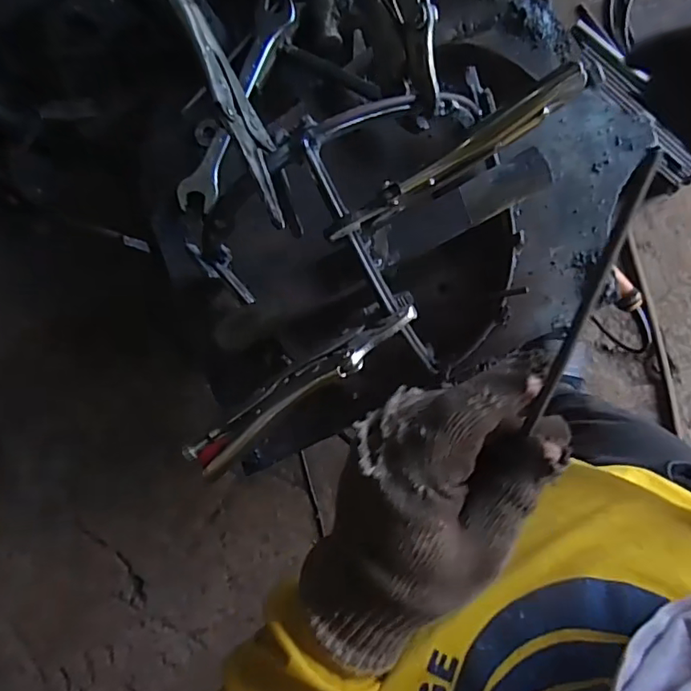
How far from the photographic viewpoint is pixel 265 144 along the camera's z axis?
14.35 inches

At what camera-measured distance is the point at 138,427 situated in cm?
143.4

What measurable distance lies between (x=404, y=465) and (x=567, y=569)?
0.124 m

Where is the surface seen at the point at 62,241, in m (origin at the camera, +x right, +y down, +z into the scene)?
(-0.738, -0.274, 1.405)

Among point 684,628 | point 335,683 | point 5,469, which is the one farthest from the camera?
point 5,469

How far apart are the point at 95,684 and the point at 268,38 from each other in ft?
5.304

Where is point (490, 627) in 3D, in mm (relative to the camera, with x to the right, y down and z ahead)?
(73, 140, 275)

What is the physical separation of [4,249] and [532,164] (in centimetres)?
145.9

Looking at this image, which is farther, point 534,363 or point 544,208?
point 544,208

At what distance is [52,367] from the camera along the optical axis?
1436mm

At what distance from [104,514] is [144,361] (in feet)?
1.306

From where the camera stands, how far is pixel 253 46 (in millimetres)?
483

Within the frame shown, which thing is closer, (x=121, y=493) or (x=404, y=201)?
(x=404, y=201)

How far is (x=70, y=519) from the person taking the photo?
1.406 meters

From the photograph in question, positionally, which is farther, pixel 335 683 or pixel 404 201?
pixel 404 201

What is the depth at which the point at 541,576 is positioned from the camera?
28.3 centimetres

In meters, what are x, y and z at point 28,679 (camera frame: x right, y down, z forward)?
(-0.835, 0.877, 1.485)

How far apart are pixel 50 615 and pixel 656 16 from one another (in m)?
1.824

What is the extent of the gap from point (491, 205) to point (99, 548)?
1401 mm

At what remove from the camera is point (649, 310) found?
3.862 feet

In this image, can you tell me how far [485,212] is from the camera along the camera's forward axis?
0.406 m

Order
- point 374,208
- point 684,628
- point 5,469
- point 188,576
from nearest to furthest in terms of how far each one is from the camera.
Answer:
point 684,628 < point 374,208 < point 188,576 < point 5,469

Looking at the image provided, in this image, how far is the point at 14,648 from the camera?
1514mm
